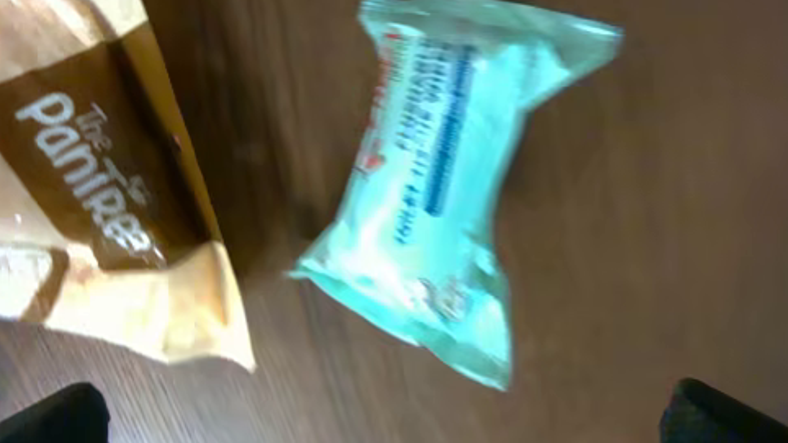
> What's the forward offset of the beige snack bag near column 49, row 229 from the fingertips along the tool axis, in inches? Roughly is fine. Don't use digits.
two inches
> How far am I from the small teal wipes packet near column 481, row 54, measured at the fingertips, in inches? Roughly is fine. Don't use digits.
four inches
> to point at the beige snack bag near column 49, row 229 how must the gripper move in left right and up down
(Unit: inches) Roughly is fine. Don't use digits.
left by four inches / up by zero inches
